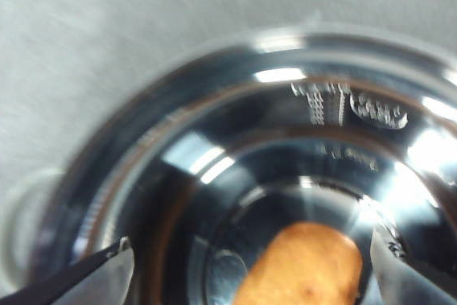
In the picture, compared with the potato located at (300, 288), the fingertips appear higher.
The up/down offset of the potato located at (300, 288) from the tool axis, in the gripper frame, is 3.7 cm down.
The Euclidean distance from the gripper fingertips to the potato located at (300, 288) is 4.9 cm.
